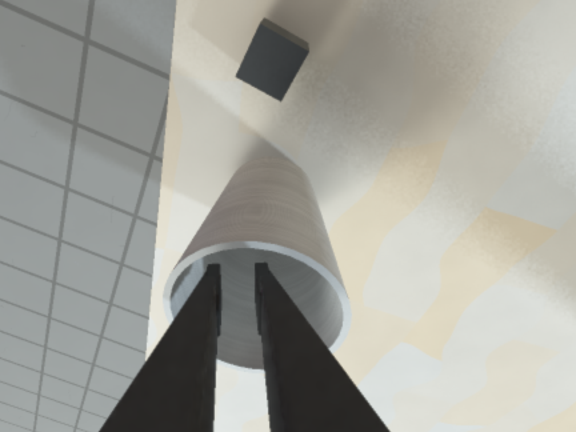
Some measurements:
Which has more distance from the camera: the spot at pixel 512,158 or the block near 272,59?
the spot at pixel 512,158
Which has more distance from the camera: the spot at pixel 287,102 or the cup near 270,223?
the spot at pixel 287,102
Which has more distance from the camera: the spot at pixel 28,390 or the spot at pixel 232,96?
the spot at pixel 28,390
